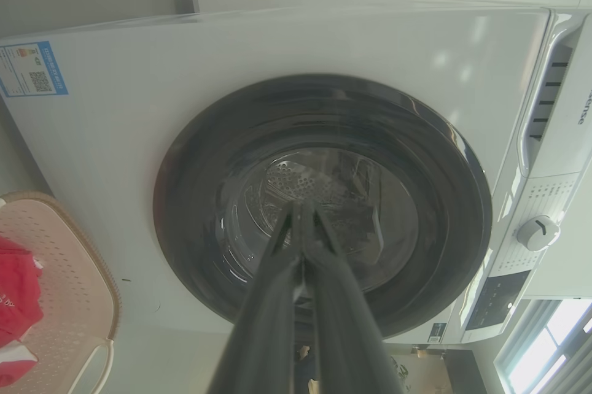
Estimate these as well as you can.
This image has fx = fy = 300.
Question: Width across the white knob at (537,232), please.
Answer: 2.3 inches

Question: Could you estimate how far the white knob at (537,232) is from the camera?
Answer: 18.1 inches

